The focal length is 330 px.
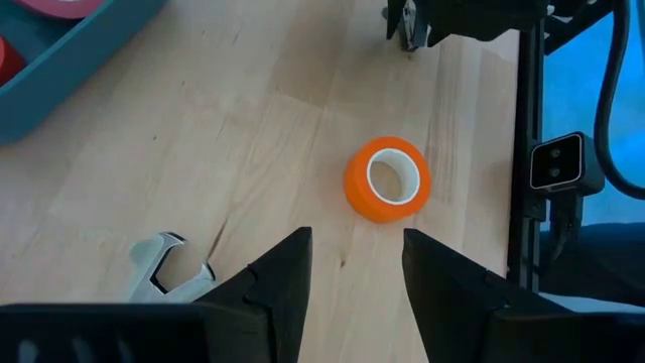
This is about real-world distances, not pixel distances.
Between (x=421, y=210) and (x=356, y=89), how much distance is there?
0.115 metres

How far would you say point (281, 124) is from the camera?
0.249 m

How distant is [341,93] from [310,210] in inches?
4.08

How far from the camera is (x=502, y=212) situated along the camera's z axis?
288 mm

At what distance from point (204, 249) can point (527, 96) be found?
336 mm

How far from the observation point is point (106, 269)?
0.630 ft

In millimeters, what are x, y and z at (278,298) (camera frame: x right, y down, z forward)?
(-9, 22, 63)

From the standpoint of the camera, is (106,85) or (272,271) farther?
(106,85)

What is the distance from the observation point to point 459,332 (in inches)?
2.71

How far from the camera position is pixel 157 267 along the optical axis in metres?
0.185

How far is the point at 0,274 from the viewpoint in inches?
7.00

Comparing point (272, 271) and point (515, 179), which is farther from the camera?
point (515, 179)

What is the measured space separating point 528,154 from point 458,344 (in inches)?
11.55

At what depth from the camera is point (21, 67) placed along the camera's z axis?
0.652ft

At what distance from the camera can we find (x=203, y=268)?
18.6 cm

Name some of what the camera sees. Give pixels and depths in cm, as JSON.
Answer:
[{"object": "silver staple remover", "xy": [146, 266], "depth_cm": 18.0}, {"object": "orange tape roll", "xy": [388, 180], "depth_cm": 25.9}]

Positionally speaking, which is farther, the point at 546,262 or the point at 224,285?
the point at 546,262

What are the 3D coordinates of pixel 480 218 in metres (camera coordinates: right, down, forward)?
(0.133, 0.029, 0.279)
